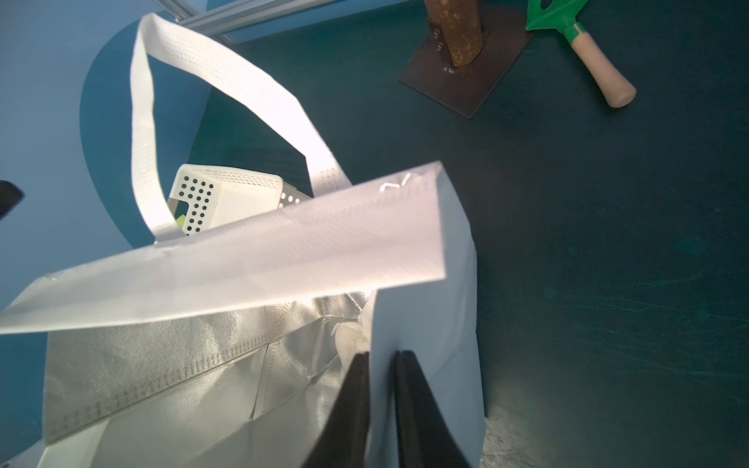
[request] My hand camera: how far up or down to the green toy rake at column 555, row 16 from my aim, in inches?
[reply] 6.1 inches up.
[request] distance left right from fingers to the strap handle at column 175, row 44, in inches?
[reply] 4.5 inches left.
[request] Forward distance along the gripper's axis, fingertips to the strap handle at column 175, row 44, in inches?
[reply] 4.1 inches.
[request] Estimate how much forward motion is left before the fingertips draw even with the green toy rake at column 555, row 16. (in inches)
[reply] 13.0 inches.
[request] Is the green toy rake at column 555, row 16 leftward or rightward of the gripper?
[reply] Right.
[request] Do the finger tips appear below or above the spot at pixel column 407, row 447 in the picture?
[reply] Above.
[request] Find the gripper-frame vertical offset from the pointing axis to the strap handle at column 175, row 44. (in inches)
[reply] 4.1 inches up.
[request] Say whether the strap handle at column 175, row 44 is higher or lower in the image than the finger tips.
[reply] Higher.
